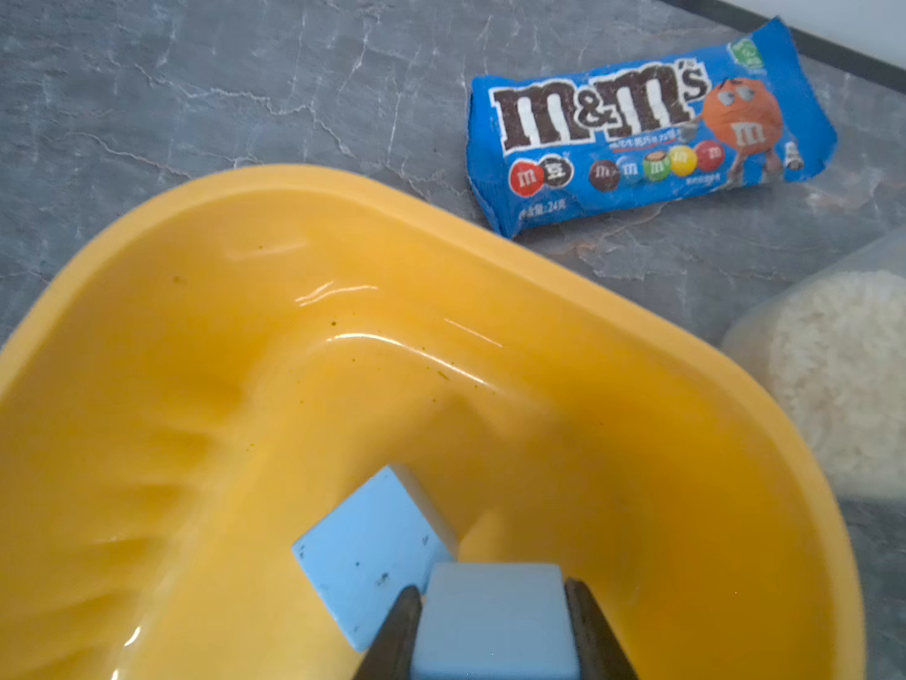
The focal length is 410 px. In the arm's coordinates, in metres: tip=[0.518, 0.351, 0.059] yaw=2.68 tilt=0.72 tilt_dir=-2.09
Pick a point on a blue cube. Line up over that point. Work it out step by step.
Blue cube: pixel (493, 647)
Spot straight below the gripper: (492, 603)
Offset right in the picture ≈ -0.001 m
Offset up in the picture ≈ -0.003 m
Picture right, in the arm's axes = (cos(yaw), sin(yaw)) = (cos(2.68), sin(2.68)) = (-0.895, 0.445)
Picture up, in the arm's axes = (-sin(yaw), cos(yaw)) = (-0.445, -0.895)
Move = offset right * picture right + offset up * picture up = -0.001 * (-0.895, 0.445) + (-0.003) * (-0.445, -0.895) = (0.002, 0.002) m
Goal = tip + move = (0.518, 0.351) + (0.002, 0.002) = (0.520, 0.353) m
Length of the move = sqrt(0.002^2 + 0.002^2) = 0.003 m
Lined up before the move (within 0.02 m)? 0.003 < 0.02, so yes
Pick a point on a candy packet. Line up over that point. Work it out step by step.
Candy packet: pixel (647, 128)
Spot straight below the gripper: (492, 603)
Offset right in the picture ≈ 0.058 m
Offset up in the picture ≈ 0.145 m
Picture right, in the arm's axes = (cos(yaw), sin(yaw)) = (cos(2.68), sin(2.68)) = (-0.895, 0.445)
Picture up, in the arm's axes = (-sin(yaw), cos(yaw)) = (-0.445, -0.895)
Move = offset right * picture right + offset up * picture up = 0.058 * (-0.895, 0.445) + 0.145 * (-0.445, -0.895) = (-0.116, -0.104) m
Goal = tip + move = (0.518, 0.351) + (-0.116, -0.104) = (0.402, 0.247) m
Length of the move = sqrt((-0.116)^2 + (-0.104)^2) = 0.156 m
Lined up before the move (within 0.02 m)? 0.156 >= 0.02, so no
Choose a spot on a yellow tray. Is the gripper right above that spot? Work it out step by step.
Yellow tray: pixel (104, 268)
Spot straight below the gripper: (492, 603)
Offset right in the picture ≈ -0.078 m
Offset up in the picture ≈ 0.062 m
Picture right, in the arm's axes = (cos(yaw), sin(yaw)) = (cos(2.68), sin(2.68)) = (-0.895, 0.445)
Picture up, in the arm's axes = (-sin(yaw), cos(yaw)) = (-0.445, -0.895)
Move = offset right * picture right + offset up * picture up = -0.078 * (-0.895, 0.445) + 0.062 * (-0.445, -0.895) = (0.042, -0.090) m
Goal = tip + move = (0.518, 0.351) + (0.042, -0.090) = (0.560, 0.261) m
Length of the move = sqrt(0.042^2 + (-0.090)^2) = 0.099 m
Lined up (within 0.02 m)? 0.099 >= 0.02, so no
